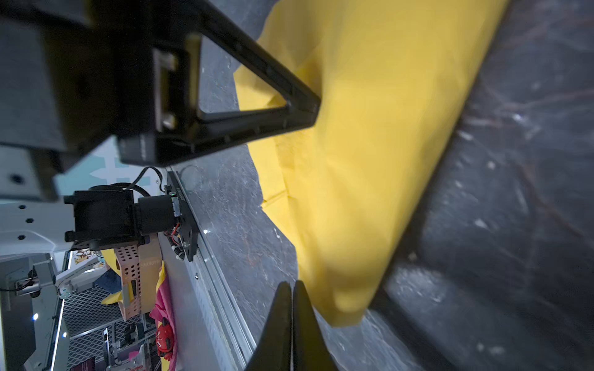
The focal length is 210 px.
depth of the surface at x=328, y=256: 9.9 cm
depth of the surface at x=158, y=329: 55.1 cm
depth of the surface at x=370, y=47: 7.6 cm
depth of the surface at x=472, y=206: 6.6 cm
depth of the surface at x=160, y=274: 58.7 cm
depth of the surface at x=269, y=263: 16.5 cm
